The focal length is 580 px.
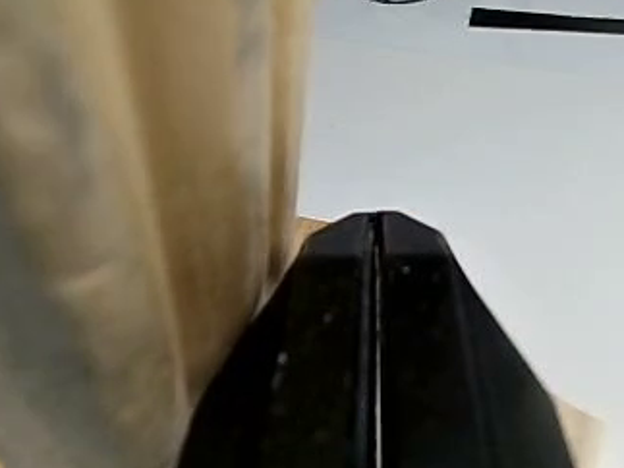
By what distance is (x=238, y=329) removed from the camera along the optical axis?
8.1 cm

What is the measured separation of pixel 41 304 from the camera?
76 mm

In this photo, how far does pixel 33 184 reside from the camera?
0.065m

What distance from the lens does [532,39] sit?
613mm

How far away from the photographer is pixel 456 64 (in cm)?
57.0

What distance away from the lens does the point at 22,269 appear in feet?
0.236

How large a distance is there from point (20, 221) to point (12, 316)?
0.052 feet

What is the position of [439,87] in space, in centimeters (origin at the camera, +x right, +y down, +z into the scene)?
(11.9, -13.7, 53.1)

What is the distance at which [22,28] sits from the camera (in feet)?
0.186

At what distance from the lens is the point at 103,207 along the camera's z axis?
2.79 inches

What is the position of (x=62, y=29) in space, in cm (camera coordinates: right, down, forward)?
(-2.4, -2.0, 5.9)

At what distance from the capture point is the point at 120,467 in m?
0.085

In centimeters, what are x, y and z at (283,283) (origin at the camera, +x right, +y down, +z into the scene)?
(-0.4, 0.6, 7.7)
